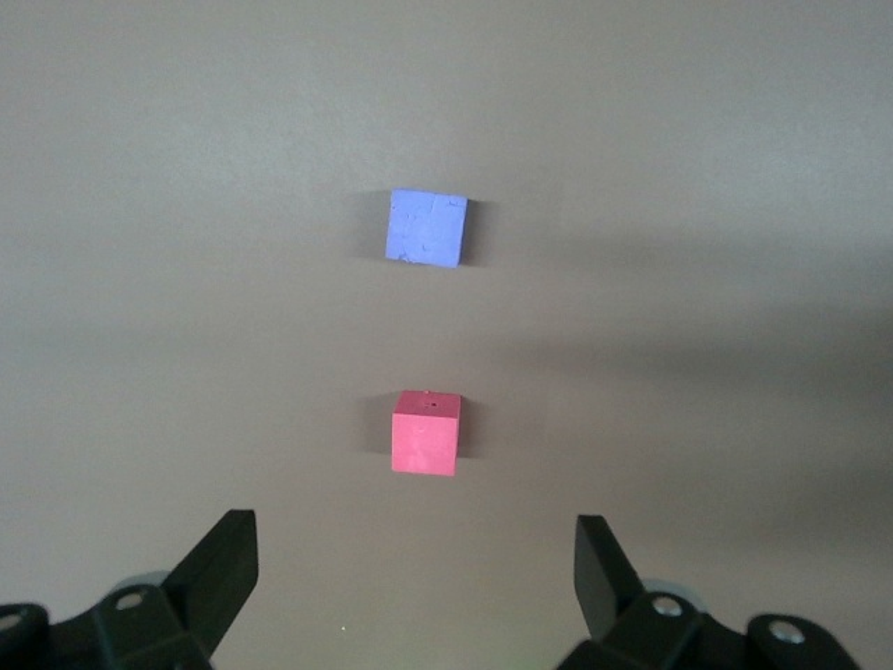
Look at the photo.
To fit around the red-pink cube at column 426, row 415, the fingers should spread 6.0cm.
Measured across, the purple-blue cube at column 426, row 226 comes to 6.1cm.
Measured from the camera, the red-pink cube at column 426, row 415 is 49.7cm away.
